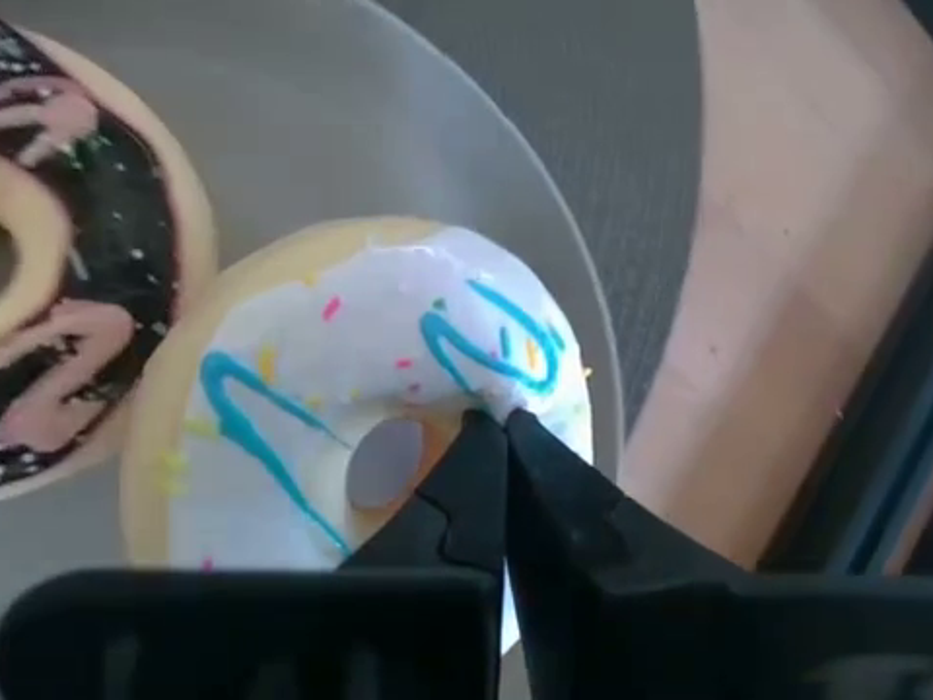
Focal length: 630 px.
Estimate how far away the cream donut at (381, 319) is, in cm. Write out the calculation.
True size ≈ 8.1 cm
Edges: (121, 480), (553, 300)
Size in the image = √((553 - 121)² + (480 - 300)²) = 468 px
Distance = focal length · true size / size in the image = 630 · 8.1 / 468 = 10.9 cm
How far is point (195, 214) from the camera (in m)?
0.11
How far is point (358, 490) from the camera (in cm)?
10.5
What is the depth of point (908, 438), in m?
0.19
